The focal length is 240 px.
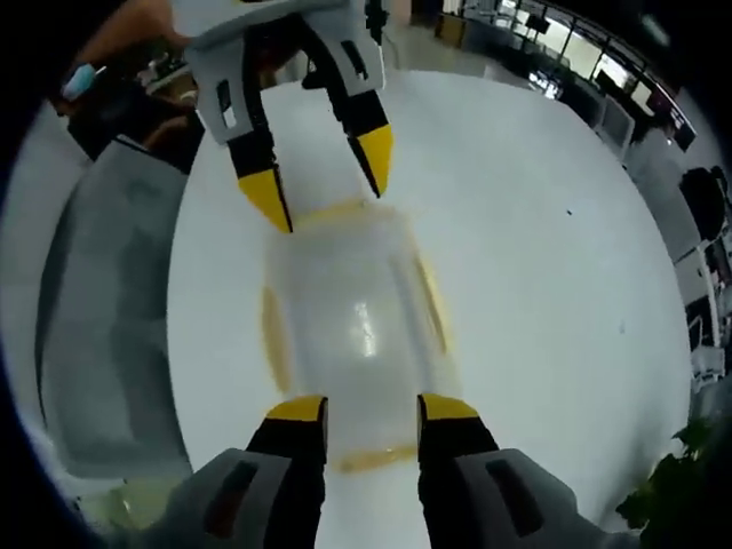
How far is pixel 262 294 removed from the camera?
0.226 metres

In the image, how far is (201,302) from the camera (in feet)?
0.726

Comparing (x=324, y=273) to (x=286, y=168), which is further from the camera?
(x=286, y=168)

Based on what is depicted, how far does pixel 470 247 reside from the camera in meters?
0.249

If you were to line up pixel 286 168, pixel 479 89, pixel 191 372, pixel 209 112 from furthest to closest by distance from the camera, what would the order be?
pixel 479 89, pixel 286 168, pixel 191 372, pixel 209 112

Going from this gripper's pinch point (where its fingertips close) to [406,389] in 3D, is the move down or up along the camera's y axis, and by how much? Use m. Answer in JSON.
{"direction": "down", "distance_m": 0.041}

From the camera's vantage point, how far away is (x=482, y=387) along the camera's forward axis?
19.7 centimetres

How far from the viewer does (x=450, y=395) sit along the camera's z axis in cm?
19.6

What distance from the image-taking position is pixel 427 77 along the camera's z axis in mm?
424

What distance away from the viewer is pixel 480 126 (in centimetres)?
34.3

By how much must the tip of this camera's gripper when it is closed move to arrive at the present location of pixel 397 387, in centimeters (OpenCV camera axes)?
(1.4, 3.8, 7.1)

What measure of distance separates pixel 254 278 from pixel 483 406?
0.262 metres

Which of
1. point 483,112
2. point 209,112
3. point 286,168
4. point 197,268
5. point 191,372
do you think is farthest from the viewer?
point 483,112

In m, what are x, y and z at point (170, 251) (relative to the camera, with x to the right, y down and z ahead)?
(-0.266, -0.040, 0.244)

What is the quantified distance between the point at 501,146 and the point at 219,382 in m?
0.517

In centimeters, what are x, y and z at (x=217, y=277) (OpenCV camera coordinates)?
(-16.8, -0.4, 23.2)

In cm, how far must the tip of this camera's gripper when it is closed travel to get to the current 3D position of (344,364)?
8.6

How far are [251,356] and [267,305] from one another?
5.2 cm

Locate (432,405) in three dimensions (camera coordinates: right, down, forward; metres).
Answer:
(0.027, 0.053, 0.091)

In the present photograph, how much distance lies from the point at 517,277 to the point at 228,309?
1.034 ft

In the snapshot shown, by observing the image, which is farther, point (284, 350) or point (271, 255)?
point (271, 255)

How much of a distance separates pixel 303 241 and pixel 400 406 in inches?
7.41

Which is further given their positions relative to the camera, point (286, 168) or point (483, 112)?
point (483, 112)

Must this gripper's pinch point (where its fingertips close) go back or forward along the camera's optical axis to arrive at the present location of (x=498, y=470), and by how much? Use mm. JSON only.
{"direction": "back", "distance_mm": 84}

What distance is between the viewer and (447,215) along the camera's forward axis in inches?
10.34

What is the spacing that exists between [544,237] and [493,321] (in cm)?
15.4

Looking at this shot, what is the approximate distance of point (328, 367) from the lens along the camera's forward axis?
0.204 meters
